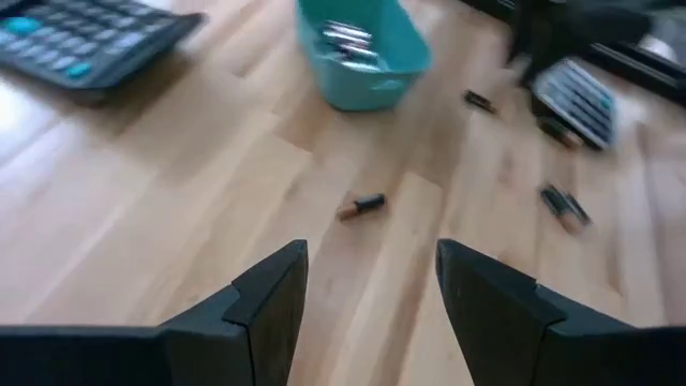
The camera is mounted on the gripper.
[request] Find the distance between the battery at column 363, row 204 and the camera. Report lengths in cm. Use a full sentence.
[reply] The estimated depth of the battery at column 363, row 204 from the camera is 28.5 cm.
[request] Which is farther away in this picture, the spot at column 346, row 369 or the spot at column 120, row 28? Use a full sentence.
[reply] In this photo, of the spot at column 346, row 369 and the spot at column 120, row 28, the more distant one is the spot at column 120, row 28.
[request] How far does the spot at column 615, row 61 lie from the point of view of this shot in cm? Use a full sentence.
[reply] The distance between the camera and the spot at column 615, row 61 comes out to 50.3 cm.
[request] How far from the camera would you say the spot at column 343, row 107 is in cm? Use a full sentence.
[reply] Looking through the camera, the spot at column 343, row 107 is about 33.6 cm away.
[request] Who's farther from the camera here, the spot at column 398, row 36 or the spot at column 630, row 42? Use a full sentence.
[reply] Between the spot at column 398, row 36 and the spot at column 630, row 42, the greater distance from the camera belongs to the spot at column 398, row 36.
[request] What's the straight distance from the spot at column 120, row 28 over to the battery at column 363, row 204 in cm? Use a full sentence.
[reply] The distance from the spot at column 120, row 28 to the battery at column 363, row 204 is 25.3 cm.
